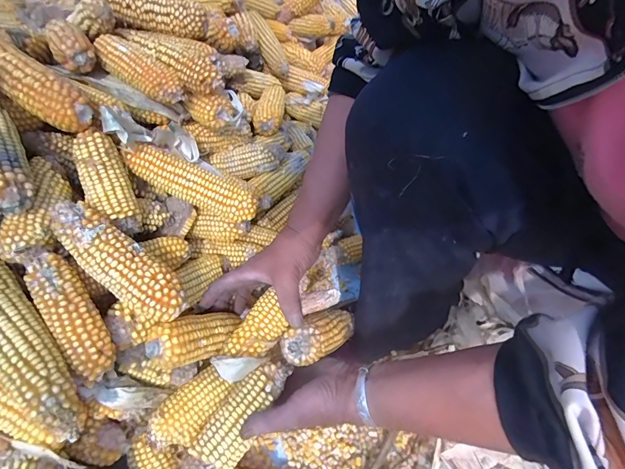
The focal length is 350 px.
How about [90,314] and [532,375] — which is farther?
[90,314]

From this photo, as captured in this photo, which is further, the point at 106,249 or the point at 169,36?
the point at 169,36

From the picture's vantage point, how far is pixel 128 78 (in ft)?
1.321

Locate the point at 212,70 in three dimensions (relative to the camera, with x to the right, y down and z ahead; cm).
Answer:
(-12.4, -19.9, 41.5)

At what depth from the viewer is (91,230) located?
30.7 cm

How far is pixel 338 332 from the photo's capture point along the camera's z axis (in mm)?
454

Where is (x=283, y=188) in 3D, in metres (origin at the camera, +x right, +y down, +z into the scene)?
(-0.053, -0.079, 0.598)

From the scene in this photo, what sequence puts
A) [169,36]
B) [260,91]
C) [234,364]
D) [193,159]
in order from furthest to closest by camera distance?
[260,91]
[169,36]
[193,159]
[234,364]

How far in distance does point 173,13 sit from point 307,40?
1.538 feet

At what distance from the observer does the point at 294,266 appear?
387 mm

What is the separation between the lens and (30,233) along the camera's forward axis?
30.6 centimetres

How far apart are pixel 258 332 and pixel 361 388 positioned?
11.7 cm

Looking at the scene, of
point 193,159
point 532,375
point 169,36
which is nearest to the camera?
point 532,375

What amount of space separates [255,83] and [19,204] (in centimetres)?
51.5

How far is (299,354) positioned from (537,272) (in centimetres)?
37.7

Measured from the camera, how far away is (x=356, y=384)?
35.9 cm

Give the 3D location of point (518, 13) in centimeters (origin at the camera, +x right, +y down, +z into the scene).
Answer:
(11.9, -13.0, 22.4)

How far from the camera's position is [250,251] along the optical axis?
0.492 metres

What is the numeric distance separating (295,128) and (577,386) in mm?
629

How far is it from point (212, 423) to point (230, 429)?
2.1cm

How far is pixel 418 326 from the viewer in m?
0.520

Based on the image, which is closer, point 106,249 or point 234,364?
point 106,249

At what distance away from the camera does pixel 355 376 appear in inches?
14.51
